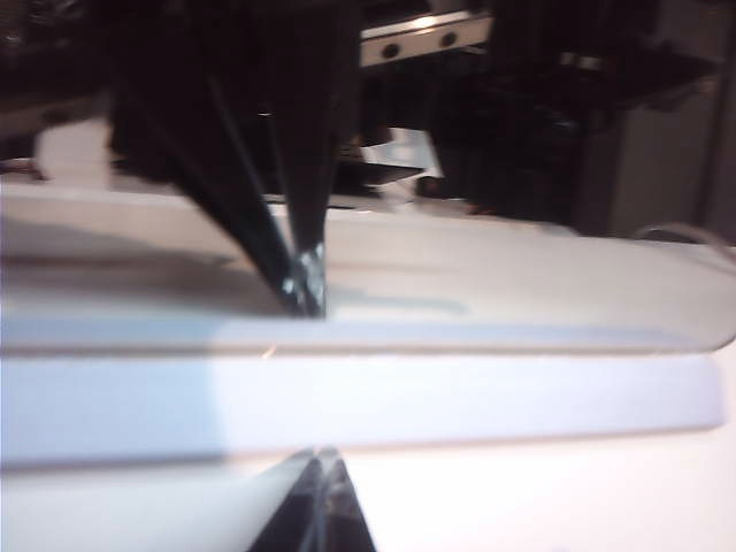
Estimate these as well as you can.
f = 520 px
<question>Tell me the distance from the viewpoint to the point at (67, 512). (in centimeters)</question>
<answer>8.3 cm</answer>
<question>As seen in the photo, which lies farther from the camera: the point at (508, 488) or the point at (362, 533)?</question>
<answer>the point at (508, 488)</answer>
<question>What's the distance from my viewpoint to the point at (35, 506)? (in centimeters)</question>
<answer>8.2 cm</answer>
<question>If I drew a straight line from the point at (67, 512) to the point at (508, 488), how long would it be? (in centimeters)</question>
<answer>7.8 cm</answer>
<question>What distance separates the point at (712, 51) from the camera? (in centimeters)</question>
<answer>13.4 cm</answer>
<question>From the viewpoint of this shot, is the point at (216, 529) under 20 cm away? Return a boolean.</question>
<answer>true</answer>
